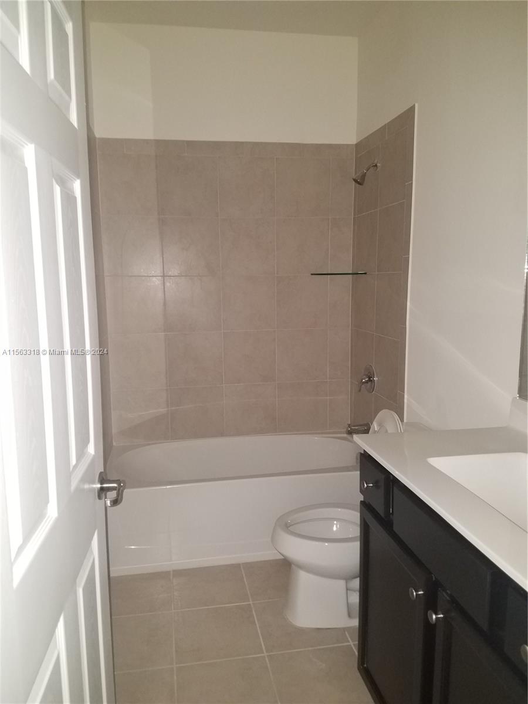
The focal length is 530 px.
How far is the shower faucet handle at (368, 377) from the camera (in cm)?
305.5
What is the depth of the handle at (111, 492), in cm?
121.0
